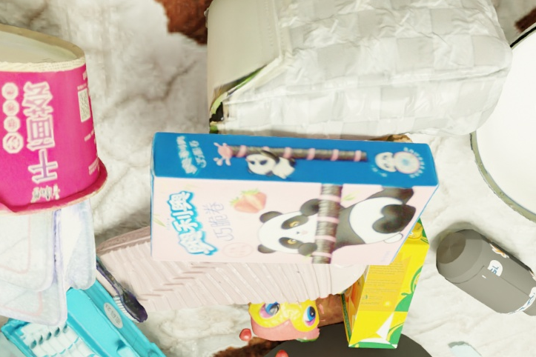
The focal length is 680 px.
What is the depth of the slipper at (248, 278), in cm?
52.9
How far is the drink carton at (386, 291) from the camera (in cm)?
54.7
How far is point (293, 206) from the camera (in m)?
0.379
